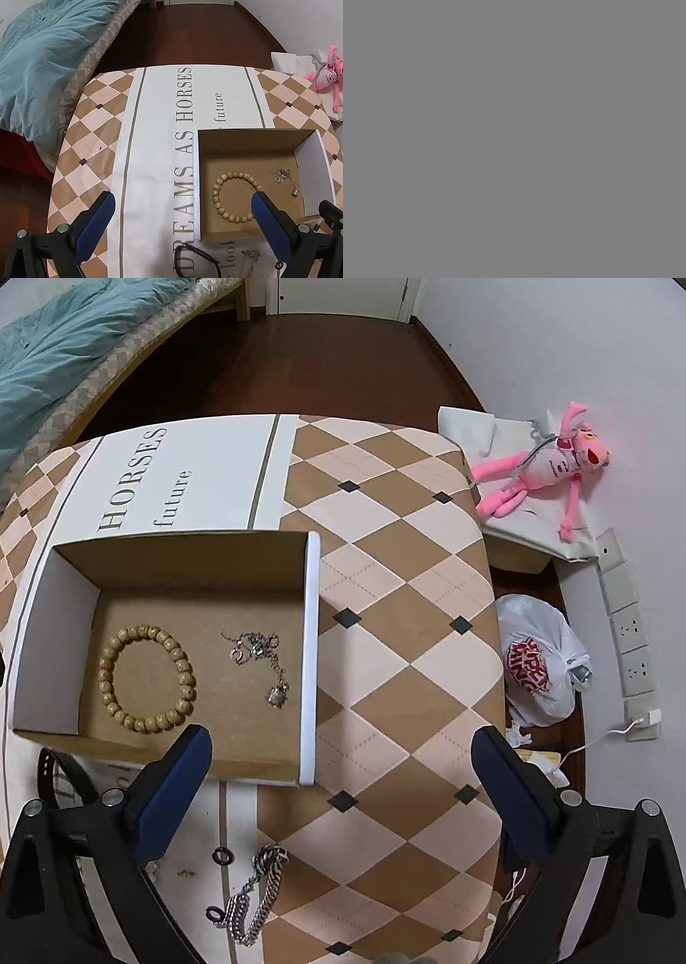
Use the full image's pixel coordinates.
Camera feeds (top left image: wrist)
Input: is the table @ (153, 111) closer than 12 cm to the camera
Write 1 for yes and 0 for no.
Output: 0
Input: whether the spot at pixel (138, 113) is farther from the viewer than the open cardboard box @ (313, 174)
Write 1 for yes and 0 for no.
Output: 1
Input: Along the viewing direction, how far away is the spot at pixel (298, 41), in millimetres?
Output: about 761 mm
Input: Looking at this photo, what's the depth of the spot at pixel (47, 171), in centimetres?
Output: about 39.7 cm
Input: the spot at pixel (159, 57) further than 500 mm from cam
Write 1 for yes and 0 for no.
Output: 1
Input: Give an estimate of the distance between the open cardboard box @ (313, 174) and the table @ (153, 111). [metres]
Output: about 0.283 m
